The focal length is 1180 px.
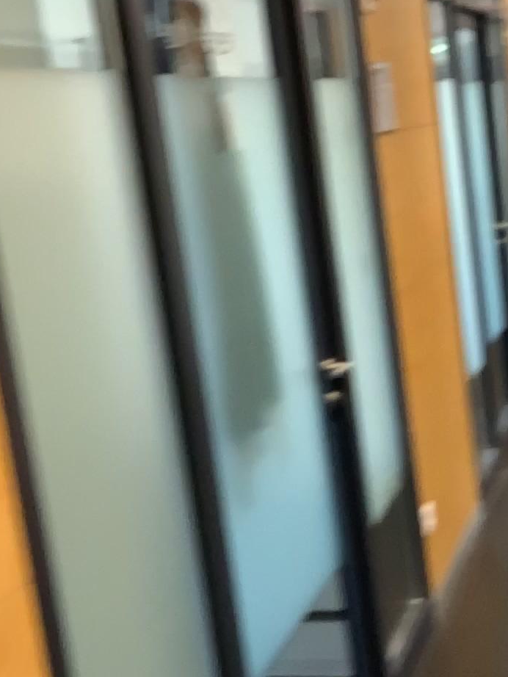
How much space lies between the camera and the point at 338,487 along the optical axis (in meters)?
3.03

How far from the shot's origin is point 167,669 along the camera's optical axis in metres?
2.02

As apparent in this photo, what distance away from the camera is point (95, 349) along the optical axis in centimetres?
186

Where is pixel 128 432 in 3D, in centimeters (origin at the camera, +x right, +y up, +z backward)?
(-20, -15, -195)

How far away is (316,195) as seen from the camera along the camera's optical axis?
10.3ft

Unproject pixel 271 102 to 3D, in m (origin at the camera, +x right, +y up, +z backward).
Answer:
(0.04, 0.56, -2.82)

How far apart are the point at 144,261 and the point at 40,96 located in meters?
0.36

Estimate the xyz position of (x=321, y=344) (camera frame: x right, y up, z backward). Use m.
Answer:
(0.17, -0.01, -2.97)

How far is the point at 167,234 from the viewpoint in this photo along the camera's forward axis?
209cm

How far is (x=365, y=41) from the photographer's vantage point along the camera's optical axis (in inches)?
143

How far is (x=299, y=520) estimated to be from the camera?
2.99m

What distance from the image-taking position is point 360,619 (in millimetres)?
3150

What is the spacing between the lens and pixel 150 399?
79.7 inches
